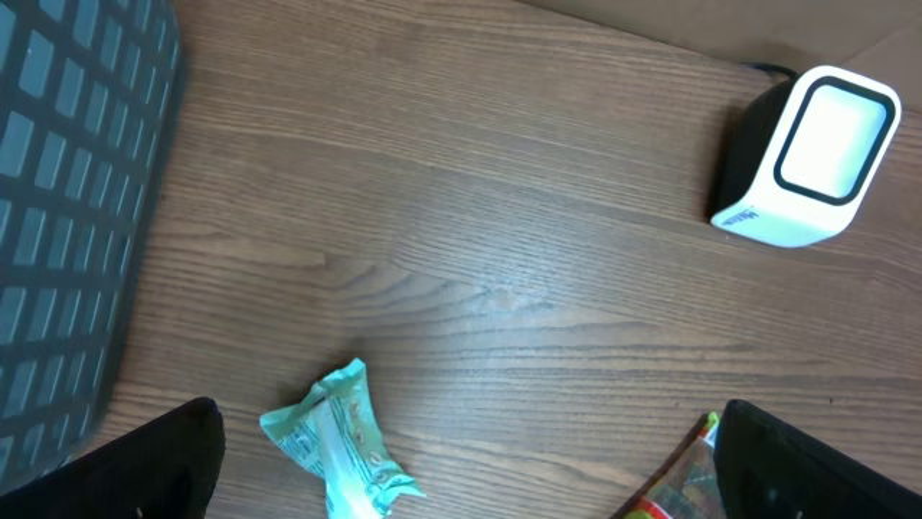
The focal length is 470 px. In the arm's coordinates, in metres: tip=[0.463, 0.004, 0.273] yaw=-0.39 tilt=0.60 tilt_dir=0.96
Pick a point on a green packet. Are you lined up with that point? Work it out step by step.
Green packet: at (324, 431)
Where the gripper would land if lowered vertically: (408, 348)
Error right in the picture ~ -0.057 m
Error up in the picture ~ -0.054 m
Picture right, in the arm's axes = (cos(yaw), sin(yaw)) = (cos(-0.39), sin(-0.39)) = (0.925, -0.380)
Picture up, in the arm's axes = (-sin(yaw), cos(yaw)) = (0.380, 0.925)
Move = error right * picture right + error up * picture up = -0.057 * (0.925, -0.380) + (-0.054) * (0.380, 0.925) = (-0.073, -0.028) m
New position = tip + move = (0.463, 0.004) + (-0.073, -0.028) = (0.390, -0.024) m
Distance to move = sqrt((-0.073)**2 + (-0.028)**2) = 0.078 m
Lined up (within 0.02 m)? 0.078 >= 0.02, so no
